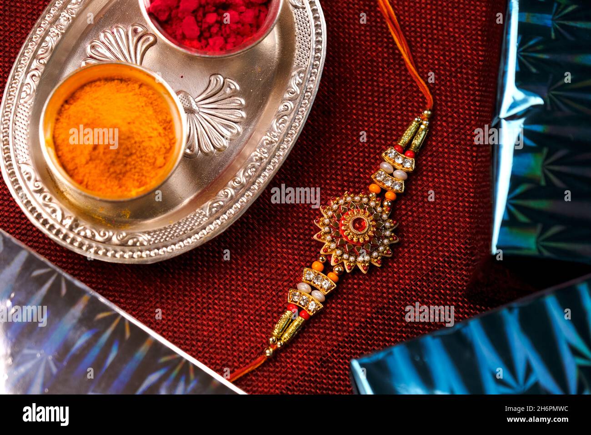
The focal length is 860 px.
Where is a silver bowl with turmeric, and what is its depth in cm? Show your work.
Position in the image: (112, 132)
Opposite edges: (41, 140), (185, 123)
Size in the image = √((185 - 41)² + (140 - 123)²) = 145 px
Physical size ≈ 5.2 cm
Depth = focal length × physical size / size in the image = 860 × 5.2 / 145 = 30.8 cm
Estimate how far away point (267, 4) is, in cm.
32.2
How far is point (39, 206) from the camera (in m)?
0.314
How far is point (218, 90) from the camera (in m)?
0.328
